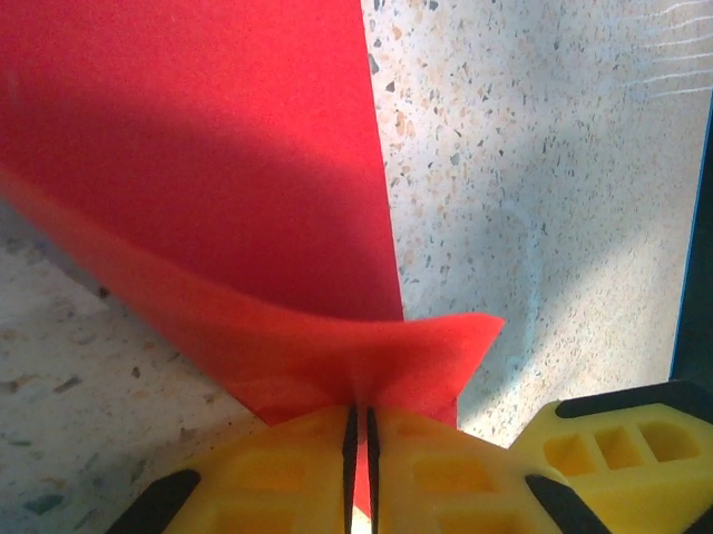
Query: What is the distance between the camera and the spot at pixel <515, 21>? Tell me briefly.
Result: The spot at pixel <515, 21> is at a depth of 5.3 in.
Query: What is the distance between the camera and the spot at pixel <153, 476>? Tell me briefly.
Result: The spot at pixel <153, 476> is at a depth of 2.9 in.
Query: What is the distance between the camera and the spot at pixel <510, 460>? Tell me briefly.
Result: The spot at pixel <510, 460> is at a depth of 2.6 in.
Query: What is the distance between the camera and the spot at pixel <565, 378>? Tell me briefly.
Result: The spot at pixel <565, 378> is at a depth of 8.9 in.
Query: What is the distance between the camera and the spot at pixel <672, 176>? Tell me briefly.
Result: The spot at pixel <672, 176> is at a depth of 13.6 in.
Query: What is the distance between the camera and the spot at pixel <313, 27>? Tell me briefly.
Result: The spot at pixel <313, 27> is at a depth of 3.1 in.
